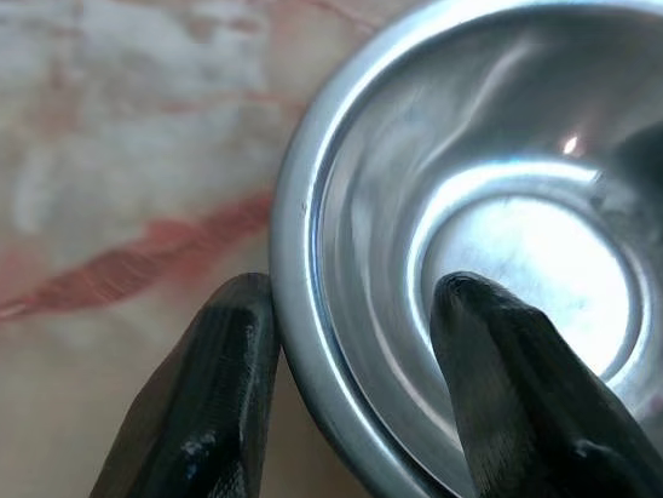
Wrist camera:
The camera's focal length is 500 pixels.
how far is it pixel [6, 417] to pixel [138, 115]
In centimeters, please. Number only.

9.8

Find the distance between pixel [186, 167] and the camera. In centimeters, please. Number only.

15.4

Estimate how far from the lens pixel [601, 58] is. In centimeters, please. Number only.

12.6

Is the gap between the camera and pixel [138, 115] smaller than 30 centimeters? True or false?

true

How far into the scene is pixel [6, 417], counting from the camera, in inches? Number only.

4.9

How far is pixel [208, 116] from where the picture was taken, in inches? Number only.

6.4

